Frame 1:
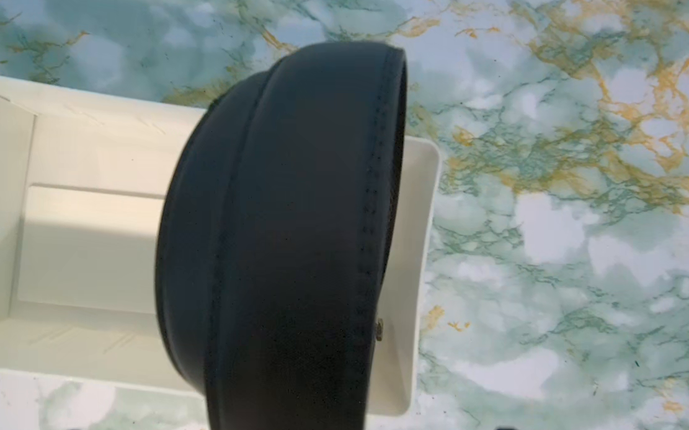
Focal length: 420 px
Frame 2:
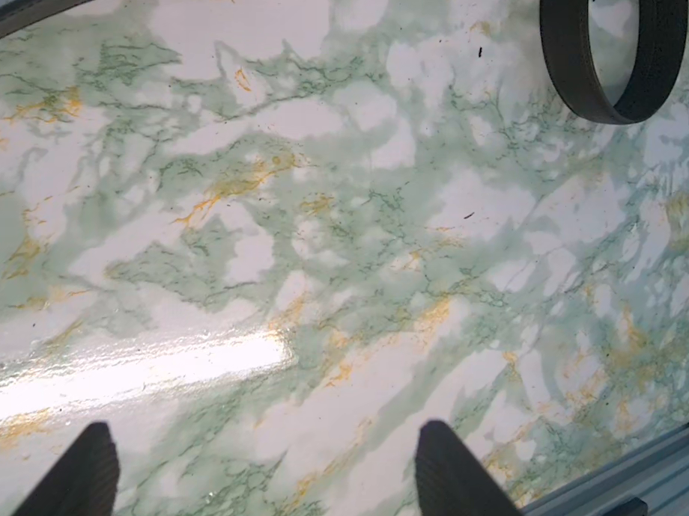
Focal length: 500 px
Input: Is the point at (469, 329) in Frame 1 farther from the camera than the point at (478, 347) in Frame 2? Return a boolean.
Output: False
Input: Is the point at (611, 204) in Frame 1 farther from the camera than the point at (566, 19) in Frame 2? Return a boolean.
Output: False
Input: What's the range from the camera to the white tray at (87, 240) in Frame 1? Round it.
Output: 9 inches.
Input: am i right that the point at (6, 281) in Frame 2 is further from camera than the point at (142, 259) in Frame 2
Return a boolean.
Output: False
